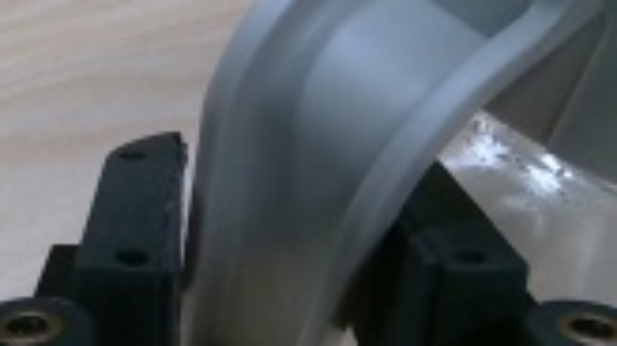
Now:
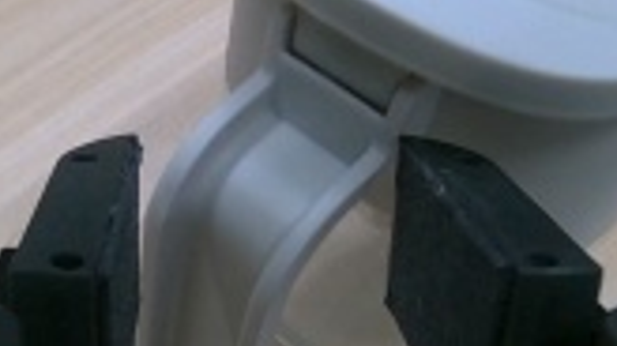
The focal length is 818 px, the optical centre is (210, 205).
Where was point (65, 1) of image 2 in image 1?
hidden
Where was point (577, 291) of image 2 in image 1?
on the gripper
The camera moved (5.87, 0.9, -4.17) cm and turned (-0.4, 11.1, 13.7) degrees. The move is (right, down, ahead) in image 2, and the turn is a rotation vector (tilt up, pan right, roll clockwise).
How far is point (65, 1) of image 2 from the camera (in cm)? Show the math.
In image 1: hidden, so can't triangulate
Depth by eye ≈ 25.3 cm
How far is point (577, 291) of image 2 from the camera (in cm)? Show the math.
In image 1: it moves with the camera, so can't triangulate
Depth by eye ≈ 7.7 cm
